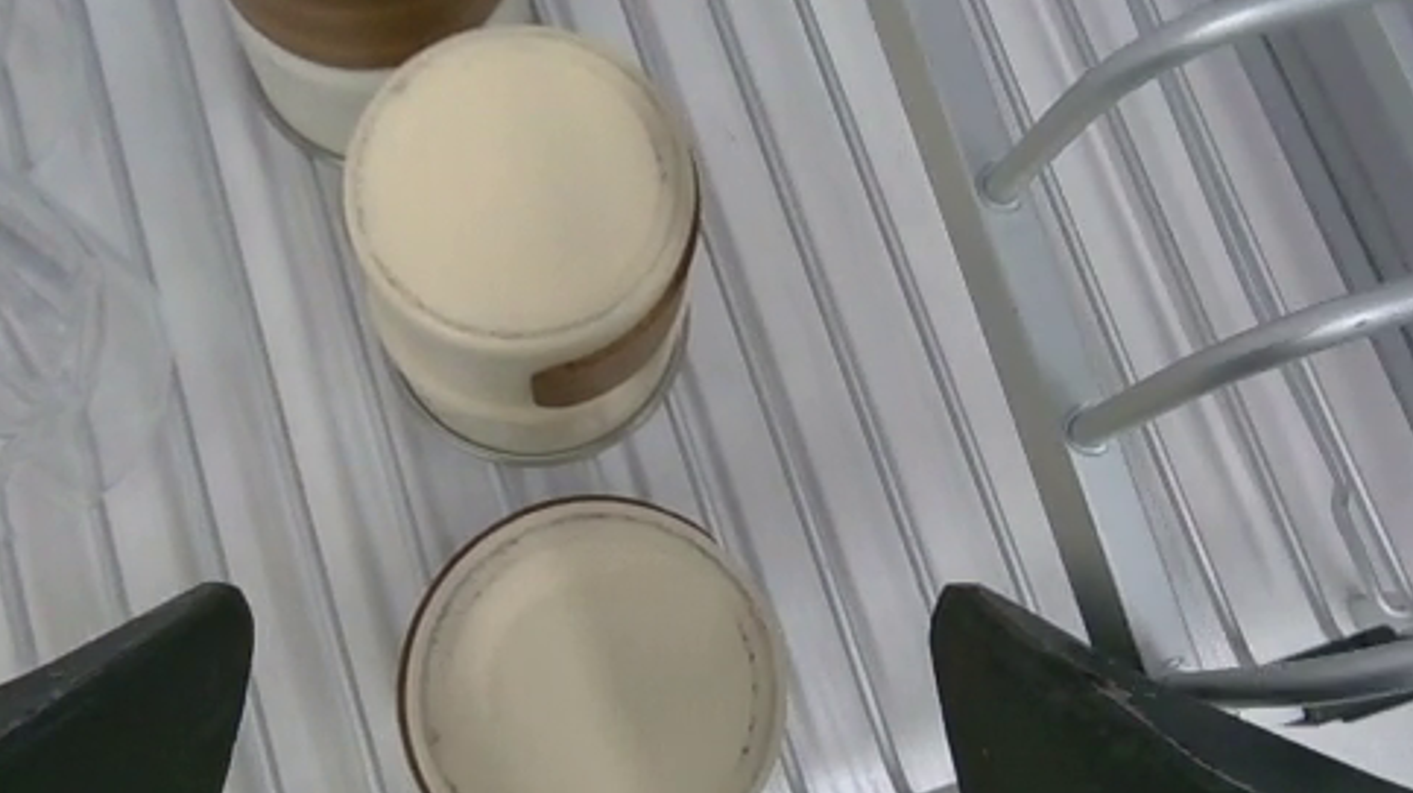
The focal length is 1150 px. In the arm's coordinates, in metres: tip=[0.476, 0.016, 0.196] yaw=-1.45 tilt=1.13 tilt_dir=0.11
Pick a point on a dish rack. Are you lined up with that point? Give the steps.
Dish rack: pixel (905, 411)
Going straight down, the gripper lands at: (585, 640)
Offset right in the image ~ 0.093 m
Offset up in the image ~ 0.078 m
Image right, in the arm's axes = (cos(yaw), sin(yaw)) = (cos(-1.45), sin(-1.45)) = (0.121, -0.993)
Image up, in the arm's axes = (-sin(yaw), cos(yaw)) = (0.993, 0.121)
Move = offset right * image right + offset up * image up = 0.093 * (0.121, -0.993) + 0.078 * (0.993, 0.121) = (0.089, -0.083) m
Target = tip + move = (0.476, 0.016) + (0.089, -0.083) = (0.565, -0.067) m
Length of the move = sqrt(0.089**2 + (-0.083)**2) = 0.122 m
Lined up (within 0.02 m)? 0.122 >= 0.02, so no
